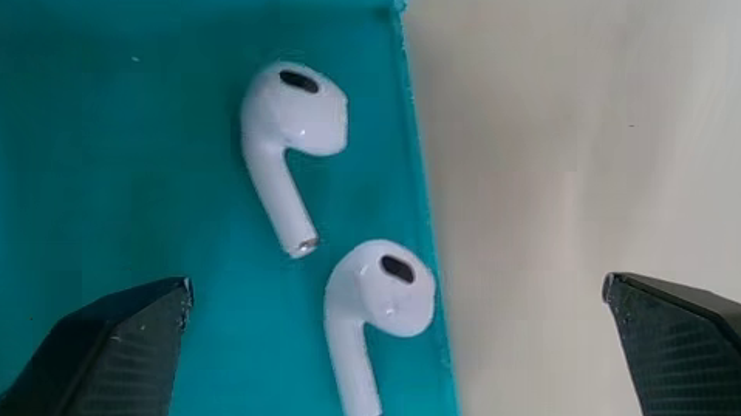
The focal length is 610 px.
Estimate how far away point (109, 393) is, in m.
0.067
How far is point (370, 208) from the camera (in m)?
0.123
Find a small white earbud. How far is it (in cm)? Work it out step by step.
Location: (294, 107)
Endpoints: (294, 64), (294, 257)
Size in the image = 257 - 64 = 193 px
True size ≈ 3.4 cm
Distance from the camera = focal length × true size / size in the image = 610 × 3.4 / 193 = 10.7 cm
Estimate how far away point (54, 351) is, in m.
0.067
